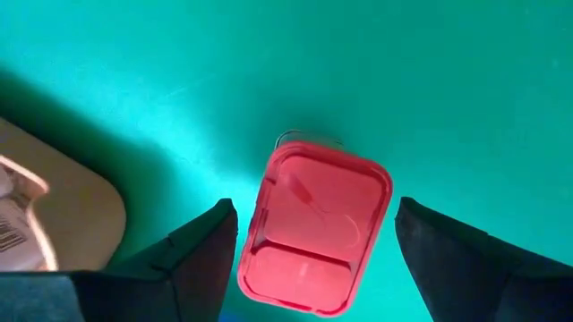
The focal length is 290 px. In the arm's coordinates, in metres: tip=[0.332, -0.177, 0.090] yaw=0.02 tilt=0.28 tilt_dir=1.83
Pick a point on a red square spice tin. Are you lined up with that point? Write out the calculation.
Red square spice tin: pixel (313, 227)
Where the gripper would land: (315, 215)
Gap right in the image ~ -0.001 m
Gap up in the image ~ -0.004 m
Image right, in the arm's axes = (cos(yaw), sin(yaw)) = (cos(0.02), sin(0.02)) = (1.000, 0.020)
Image up, in the arm's axes = (-sin(yaw), cos(yaw)) = (-0.020, 1.000)
Move = gap right * image right + gap up * image up = -0.001 * (1.000, 0.020) + (-0.004) * (-0.020, 1.000) = (-0.001, -0.004) m
Target = tip + move = (0.332, -0.177) + (-0.001, -0.004) = (0.331, -0.181) m
Distance to move = sqrt((-0.001)**2 + (-0.004)**2) = 0.004 m
Lined up (within 0.02 m)? 0.004 < 0.02, so yes
